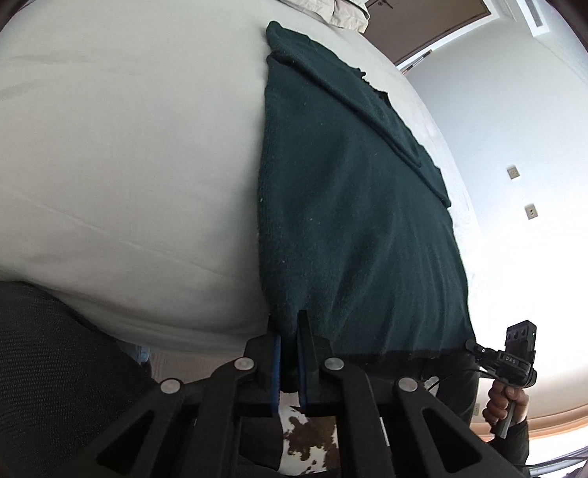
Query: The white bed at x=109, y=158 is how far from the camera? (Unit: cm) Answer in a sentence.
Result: From the viewpoint of this photo, the white bed at x=109, y=158 is 9.8 centimetres away.
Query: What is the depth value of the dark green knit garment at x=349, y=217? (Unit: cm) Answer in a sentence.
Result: The dark green knit garment at x=349, y=217 is at a depth of 19.5 centimetres.
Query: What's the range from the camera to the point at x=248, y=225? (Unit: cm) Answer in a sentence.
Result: From the look of it, the point at x=248, y=225 is 14.3 centimetres from the camera.
